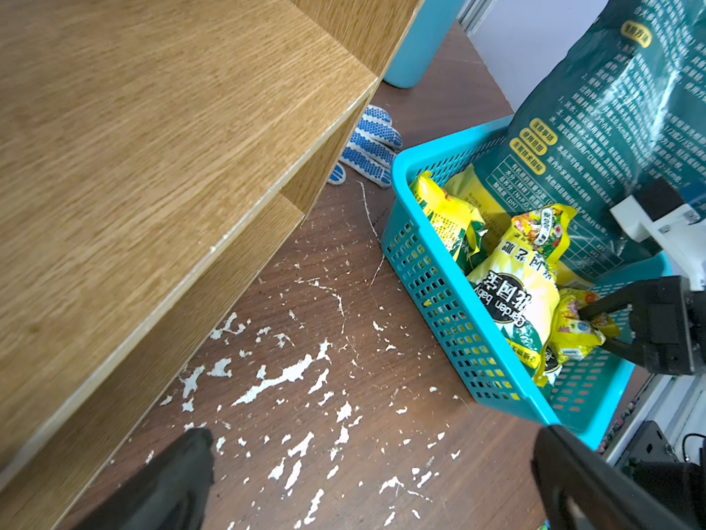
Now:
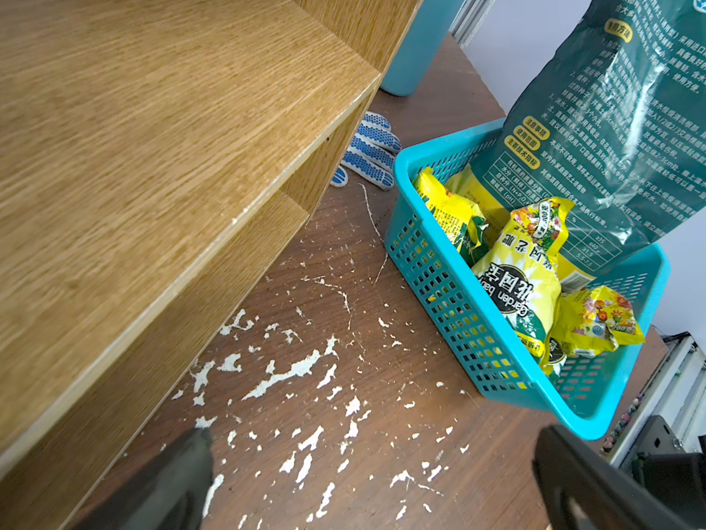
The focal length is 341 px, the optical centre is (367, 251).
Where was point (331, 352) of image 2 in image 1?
[324, 356]
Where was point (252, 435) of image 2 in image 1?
[241, 441]
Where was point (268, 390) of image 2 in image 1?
[258, 396]
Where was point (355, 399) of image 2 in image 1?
[347, 404]
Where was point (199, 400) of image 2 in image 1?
[188, 406]
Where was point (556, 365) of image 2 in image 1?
[550, 375]
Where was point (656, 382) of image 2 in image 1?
[651, 387]
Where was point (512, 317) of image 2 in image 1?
[508, 327]
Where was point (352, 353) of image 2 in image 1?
[345, 357]
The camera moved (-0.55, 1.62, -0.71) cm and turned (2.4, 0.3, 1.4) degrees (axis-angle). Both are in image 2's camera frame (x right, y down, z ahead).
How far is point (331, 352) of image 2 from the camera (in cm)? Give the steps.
In image 1: (324, 356)
Lens distortion: small
With the camera's turn undone = (324, 356) rotated by (-2.4, -0.3, -1.4) degrees = (324, 373)
Shift in y = 373 − 352 = 21 px
Pixels from centre = 373 − 251 = 122 px
Depth = (focal length × move down − pixels from centre × move ahead) / shift = (341 × 1.62 − 122 × (-0.71)) / 21 = (552.42 − (-86.62)) / 21 = 639.04 / 21 = 30.4 cm
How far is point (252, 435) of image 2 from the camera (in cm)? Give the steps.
In image 1: (241, 441)
Lens distortion: small, but non-square pixels can throw off triangulation
Estimated depth ≈ 24.8 cm
